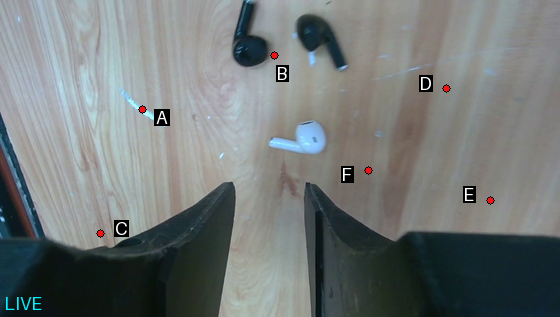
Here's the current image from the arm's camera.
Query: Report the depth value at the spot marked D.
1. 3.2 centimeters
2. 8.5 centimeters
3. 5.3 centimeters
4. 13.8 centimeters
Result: 4
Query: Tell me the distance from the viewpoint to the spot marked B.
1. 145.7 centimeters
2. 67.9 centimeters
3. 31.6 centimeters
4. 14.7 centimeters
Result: 4
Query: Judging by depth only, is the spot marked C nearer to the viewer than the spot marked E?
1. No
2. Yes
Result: 1
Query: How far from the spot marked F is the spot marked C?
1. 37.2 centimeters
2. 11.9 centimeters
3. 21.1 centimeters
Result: 3
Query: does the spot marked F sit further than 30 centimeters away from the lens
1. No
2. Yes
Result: 1
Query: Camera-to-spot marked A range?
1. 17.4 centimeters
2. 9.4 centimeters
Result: 1
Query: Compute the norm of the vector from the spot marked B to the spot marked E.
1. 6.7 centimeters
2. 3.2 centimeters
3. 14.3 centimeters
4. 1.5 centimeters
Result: 3
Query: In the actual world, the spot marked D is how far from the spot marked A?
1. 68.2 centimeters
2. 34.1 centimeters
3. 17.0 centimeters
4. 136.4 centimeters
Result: 3
